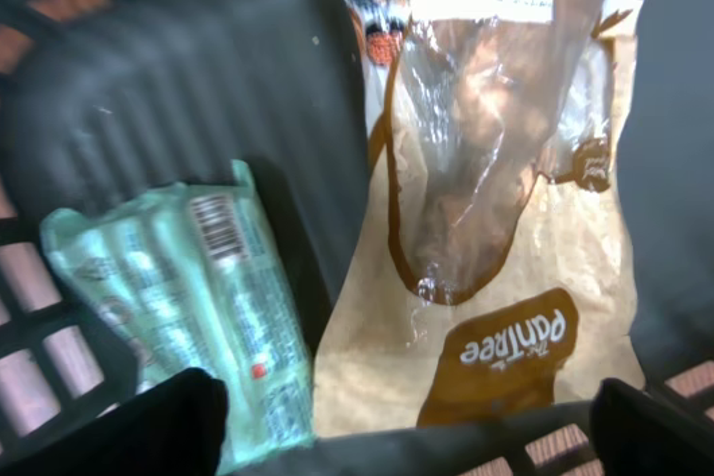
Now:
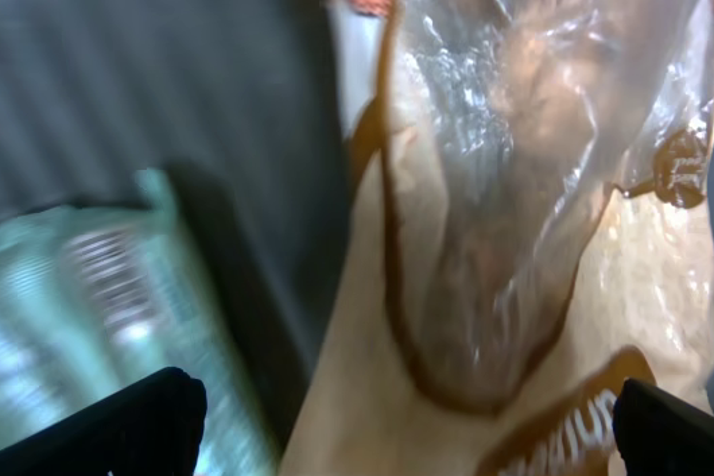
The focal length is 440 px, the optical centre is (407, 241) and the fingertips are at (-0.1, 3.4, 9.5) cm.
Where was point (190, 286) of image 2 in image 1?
[260, 234]
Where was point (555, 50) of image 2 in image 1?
[482, 85]
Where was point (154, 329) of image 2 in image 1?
[238, 260]
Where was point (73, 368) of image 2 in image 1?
[187, 284]
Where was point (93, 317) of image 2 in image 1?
[202, 250]
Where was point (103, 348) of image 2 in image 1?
[206, 271]
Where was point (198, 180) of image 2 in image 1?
[266, 167]
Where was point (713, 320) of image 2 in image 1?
[626, 277]
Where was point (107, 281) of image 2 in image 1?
[211, 227]
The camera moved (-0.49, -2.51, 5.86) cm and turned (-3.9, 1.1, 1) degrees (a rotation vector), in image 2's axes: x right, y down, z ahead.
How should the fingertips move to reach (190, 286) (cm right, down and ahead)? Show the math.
In image 1: (260, 234)
Lens distortion: small
Corrected for the turn = (260, 234) rotated by (3.9, -1.1, -1) degrees = (250, 206)
Disparity in y = 206 - 286 = -80 px
Pixels from centre = 206 - 241 = -35 px
Depth = (focal length * move down - pixels from centre * move ahead) / disparity = (440 * (-2.51) - (-35) * 5.86) / (-80) = (-1104.4 - (-205.1)) / (-80) = -899.3 / (-80) = 11.2 cm
Right of the camera = (x - centre x) * depth / focal length = (190 - 407) * 11.2 / 440 = -5.5 cm
Down from the camera = (y - centre y) * depth / focal length = (286 - 241) * 11.2 / 440 = 1.1 cm
Offset = (right, down, depth) - fingertips = (-5.5, 1.1, 11.2) - (-0.1, 3.4, 9.5) = (-5.4, -2.3, 1.7) cm
Between the fingers? no
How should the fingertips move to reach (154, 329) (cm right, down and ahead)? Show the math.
In image 1: (238, 260)
Lens distortion: small
Corrected for the turn = (238, 260) rotated by (3.9, -1.1, -1) degrees = (228, 233)
Disparity in y = 233 - 329 = -96 px
Pixels from centre = 233 - 241 = -8 px
Depth = (focal length * move down - pixels from centre * move ahead) / disparity = (440 * (-2.51) - (-8) * 5.86) / (-96) = (-1104.4 - (-46.88)) / (-96) = -1057.52 / (-96) = 11.0 cm
Right of the camera = (x - centre x) * depth / focal length = (154 - 407) * 11.0 / 440 = -6.3 cm
Down from the camera = (y - centre y) * depth / focal length = (329 - 241) * 11.0 / 440 = 2.2 cm
Offset = (right, down, depth) - fingertips = (-6.3, 2.2, 11.0) - (-0.1, 3.4, 9.5) = (-6.2, -1.2, 1.5) cm
Between the fingers? no
